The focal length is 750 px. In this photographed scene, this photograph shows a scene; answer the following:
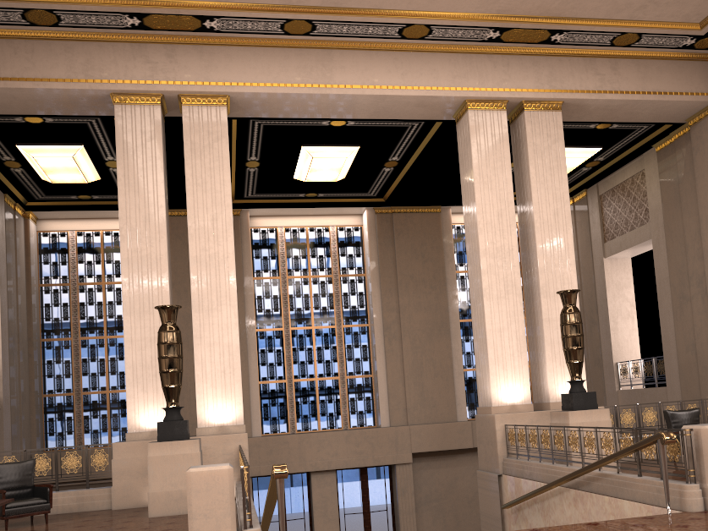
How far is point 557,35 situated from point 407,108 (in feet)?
9.13

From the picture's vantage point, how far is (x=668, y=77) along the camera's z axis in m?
13.7

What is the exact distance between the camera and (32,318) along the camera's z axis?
17613 millimetres

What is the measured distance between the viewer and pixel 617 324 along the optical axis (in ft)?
58.9

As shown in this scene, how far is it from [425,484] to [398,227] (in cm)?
666

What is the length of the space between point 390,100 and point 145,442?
683 centimetres

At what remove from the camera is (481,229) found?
12.7 meters

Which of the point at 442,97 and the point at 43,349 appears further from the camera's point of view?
the point at 43,349

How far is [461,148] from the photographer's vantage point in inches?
531

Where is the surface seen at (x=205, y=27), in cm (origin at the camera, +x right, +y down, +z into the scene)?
(-227, -364, 1207)

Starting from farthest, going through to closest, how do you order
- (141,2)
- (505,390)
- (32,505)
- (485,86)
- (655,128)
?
(655,128), (485,86), (505,390), (141,2), (32,505)

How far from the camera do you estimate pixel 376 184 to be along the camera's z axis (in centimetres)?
1813

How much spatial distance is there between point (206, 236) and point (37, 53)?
3677mm

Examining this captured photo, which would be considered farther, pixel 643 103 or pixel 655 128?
pixel 655 128

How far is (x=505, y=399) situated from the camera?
40.0 feet

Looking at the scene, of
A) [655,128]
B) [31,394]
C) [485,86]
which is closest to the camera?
[485,86]

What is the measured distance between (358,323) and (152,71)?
926 cm

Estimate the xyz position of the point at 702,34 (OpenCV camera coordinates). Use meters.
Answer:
(6.03, -3.98, 13.14)

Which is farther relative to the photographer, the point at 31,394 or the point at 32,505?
the point at 31,394

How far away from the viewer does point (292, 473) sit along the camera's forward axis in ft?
59.1

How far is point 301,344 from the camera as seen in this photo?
19172mm

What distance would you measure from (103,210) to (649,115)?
486 inches

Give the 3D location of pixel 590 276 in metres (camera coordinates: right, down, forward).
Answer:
(6.02, 0.27, 18.86)
